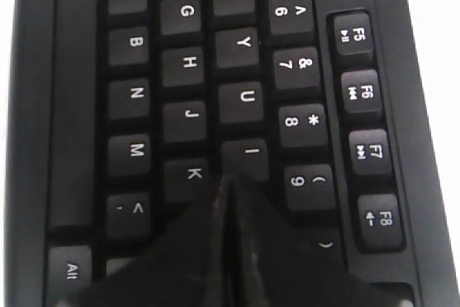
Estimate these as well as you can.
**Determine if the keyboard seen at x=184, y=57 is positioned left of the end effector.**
Yes

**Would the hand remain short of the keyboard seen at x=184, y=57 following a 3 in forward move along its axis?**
No

